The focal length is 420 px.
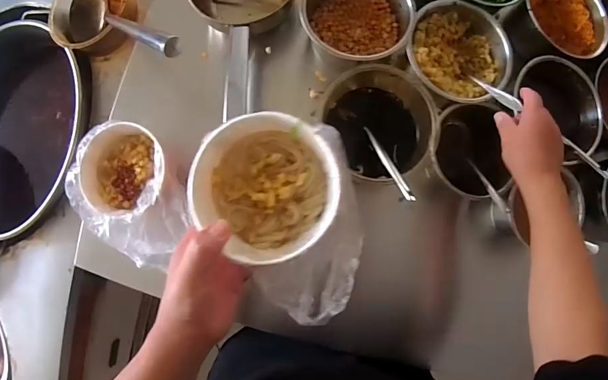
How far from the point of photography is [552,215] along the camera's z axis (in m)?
0.370

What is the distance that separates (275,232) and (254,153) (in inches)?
2.95

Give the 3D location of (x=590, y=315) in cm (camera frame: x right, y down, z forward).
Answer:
(27.7, 12.0, 31.7)

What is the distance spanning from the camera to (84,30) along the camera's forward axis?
61.8 centimetres

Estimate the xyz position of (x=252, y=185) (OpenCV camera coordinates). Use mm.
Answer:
(-47, -4, 375)

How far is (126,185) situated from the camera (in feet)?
1.689

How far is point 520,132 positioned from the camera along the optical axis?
1.375ft

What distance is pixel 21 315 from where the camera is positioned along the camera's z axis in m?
0.597

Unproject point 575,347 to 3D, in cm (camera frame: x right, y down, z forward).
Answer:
(25.9, 15.0, 31.2)

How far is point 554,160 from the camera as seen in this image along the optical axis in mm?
399

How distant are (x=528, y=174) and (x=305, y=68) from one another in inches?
15.55

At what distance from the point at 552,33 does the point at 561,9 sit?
4.8cm

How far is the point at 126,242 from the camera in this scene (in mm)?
502

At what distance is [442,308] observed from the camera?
29.08 inches

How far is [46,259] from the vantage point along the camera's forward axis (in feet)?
1.999
